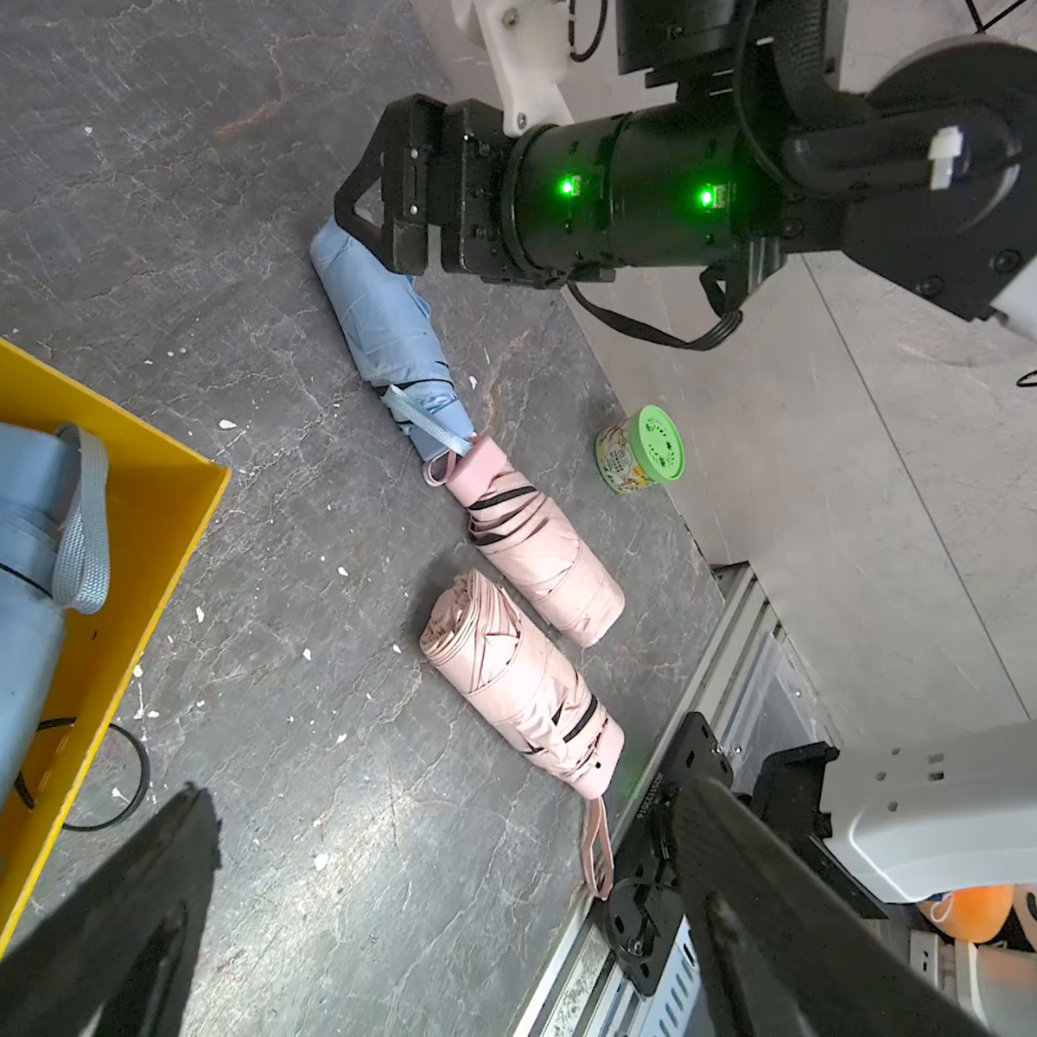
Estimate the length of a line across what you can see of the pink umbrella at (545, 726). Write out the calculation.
Physical size ≈ 6.3 cm
Opposite edges: (515, 748), (592, 694)
Size in the image = √((592 - 515)² + (748 - 694)²) = 94 px
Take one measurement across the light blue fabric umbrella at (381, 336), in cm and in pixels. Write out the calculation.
Physical size ≈ 5.7 cm
Opposite edges: (350, 350), (430, 316)
Size in the image = √((430 - 350)² + (350 - 316)²) = 87 px
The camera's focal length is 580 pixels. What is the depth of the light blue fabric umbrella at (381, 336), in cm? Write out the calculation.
Distance from the camera = focal length · physical size / size in the image = 580 · 5.7 / 87 = 38.0 cm
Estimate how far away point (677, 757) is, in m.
0.486
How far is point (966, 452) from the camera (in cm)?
50.9
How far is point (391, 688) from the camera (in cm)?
35.5
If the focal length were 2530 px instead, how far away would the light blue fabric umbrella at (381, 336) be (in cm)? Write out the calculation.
Distance from the camera = focal length · physical size / size in the image = 2530 · 5.7 / 87 = 165.8 cm
